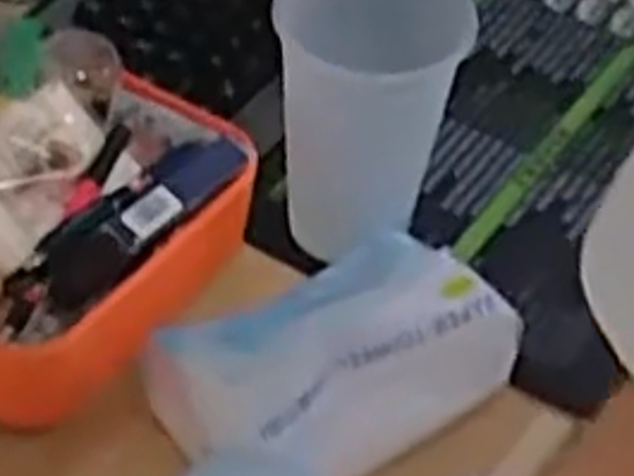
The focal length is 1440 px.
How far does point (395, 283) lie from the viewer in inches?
25.36

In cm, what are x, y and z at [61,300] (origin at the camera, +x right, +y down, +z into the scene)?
(-11.2, 2.8, 62.6)

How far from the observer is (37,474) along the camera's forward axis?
2.048 feet

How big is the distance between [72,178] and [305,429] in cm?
16.2

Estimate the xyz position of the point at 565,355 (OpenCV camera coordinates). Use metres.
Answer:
(0.112, 0.053, 0.703)

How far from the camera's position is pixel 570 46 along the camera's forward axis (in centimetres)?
86.6

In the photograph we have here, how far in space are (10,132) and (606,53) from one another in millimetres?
383

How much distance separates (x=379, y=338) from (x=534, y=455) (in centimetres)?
10.4

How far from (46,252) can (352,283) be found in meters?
0.141

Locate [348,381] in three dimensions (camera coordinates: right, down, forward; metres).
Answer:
(0.012, 0.059, 0.613)

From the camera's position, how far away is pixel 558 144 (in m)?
0.798

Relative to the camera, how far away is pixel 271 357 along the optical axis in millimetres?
602

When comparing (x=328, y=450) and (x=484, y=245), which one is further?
(x=484, y=245)

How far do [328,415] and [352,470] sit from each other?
3.4 centimetres

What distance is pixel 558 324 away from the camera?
0.709m

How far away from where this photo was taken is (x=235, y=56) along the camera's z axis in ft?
2.599

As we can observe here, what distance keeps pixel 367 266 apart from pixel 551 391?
10.1 cm

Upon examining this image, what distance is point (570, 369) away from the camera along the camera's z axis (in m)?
0.699

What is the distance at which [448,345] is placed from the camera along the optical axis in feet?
2.077
